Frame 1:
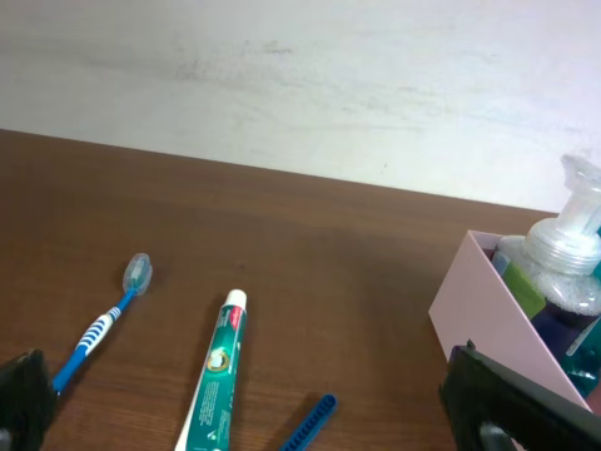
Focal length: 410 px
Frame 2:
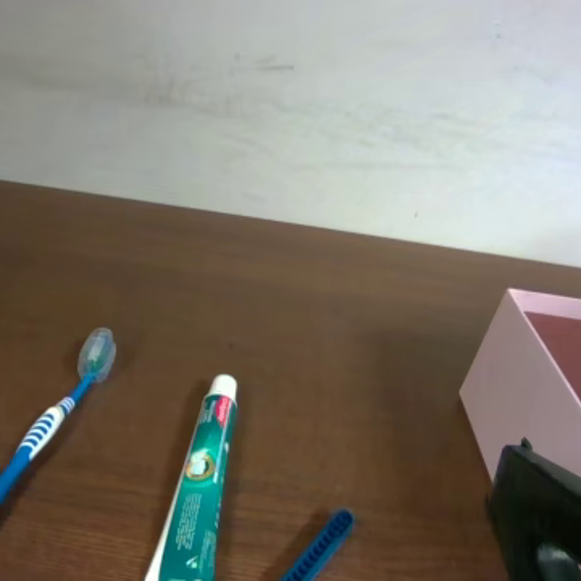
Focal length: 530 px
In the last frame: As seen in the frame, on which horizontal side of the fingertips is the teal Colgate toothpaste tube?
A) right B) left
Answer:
B
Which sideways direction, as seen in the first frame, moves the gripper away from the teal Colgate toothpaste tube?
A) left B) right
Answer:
B
